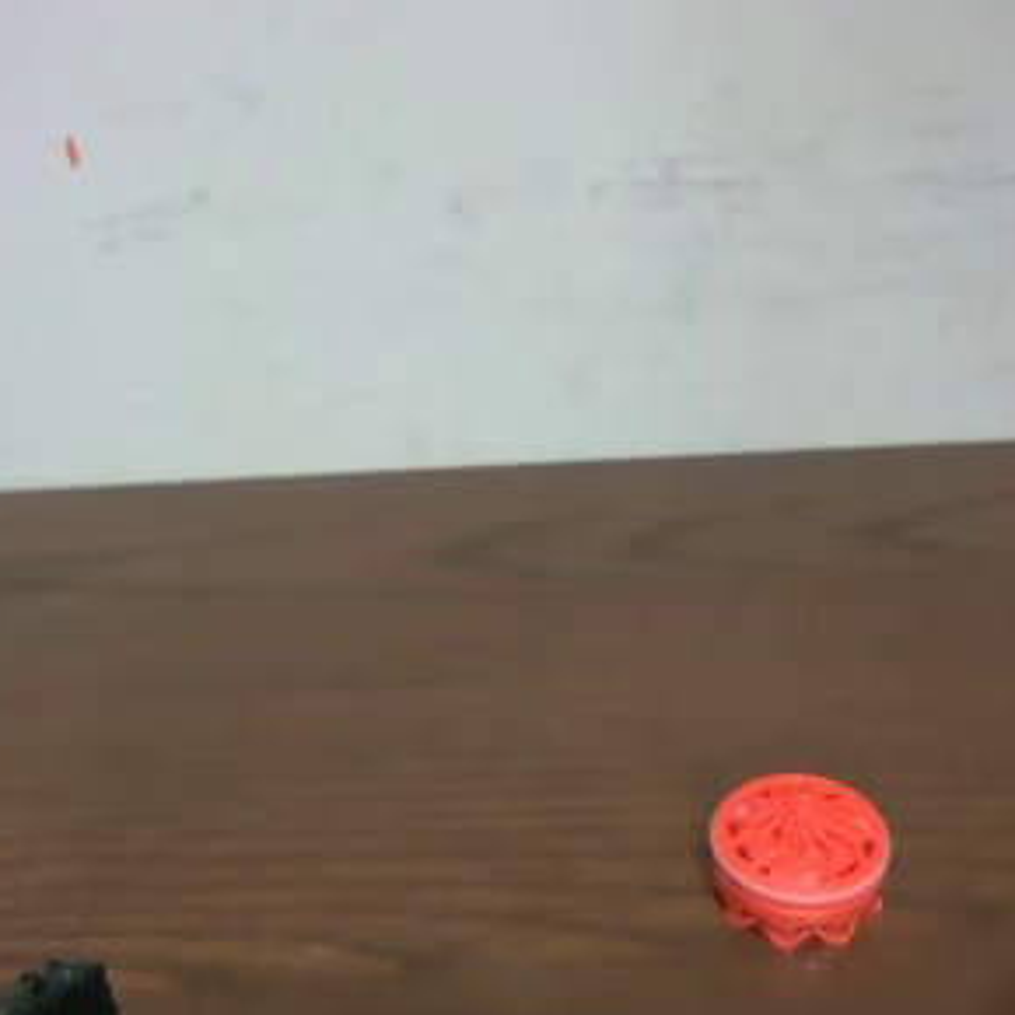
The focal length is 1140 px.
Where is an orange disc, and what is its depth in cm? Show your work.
Pixel: (796, 831)
Opposite edges: (715, 861), (887, 861)
Size in the image = 887 − 715 = 172 px
Real size ≈ 4.9 cm
Distance = focal length × real size ÷ size in the image = 1140 × 4.9 ÷ 172 = 32.5 cm
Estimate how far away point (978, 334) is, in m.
0.602
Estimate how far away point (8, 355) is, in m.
0.571
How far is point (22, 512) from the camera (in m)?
0.584
